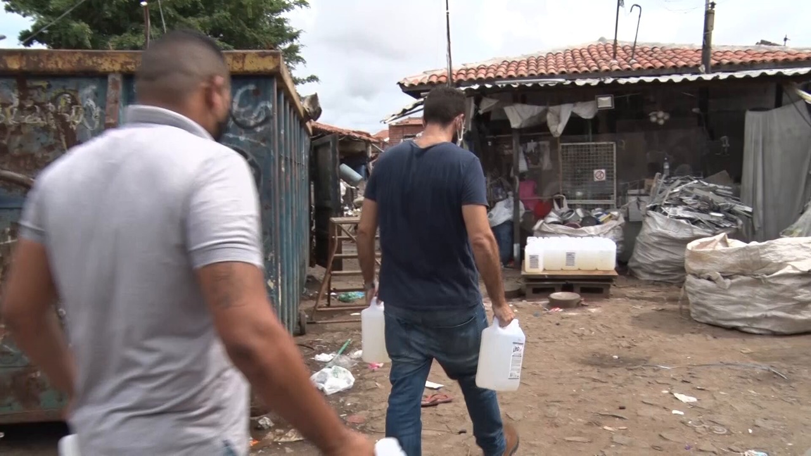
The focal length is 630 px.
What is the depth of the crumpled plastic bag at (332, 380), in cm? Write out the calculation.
Endpoints: (315, 385), (351, 372)
Actual span ≈ 30.1 cm
Apparent span = sqrt((351 - 315)^2 + (385 - 372)^2) = 38 px
Distance = focal length * actual span / apparent span = 630 * 30.1 / 38 = 499.0 cm
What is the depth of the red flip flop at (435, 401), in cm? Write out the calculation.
Endpoints: (421, 403), (452, 397)
Actual span ≈ 23.3 cm
Apparent span = sqrt((452 - 421)^2 + (403 - 397)^2) = 32 px
Distance = focal length * actual span / apparent span = 630 * 23.3 / 32 = 458.7 cm
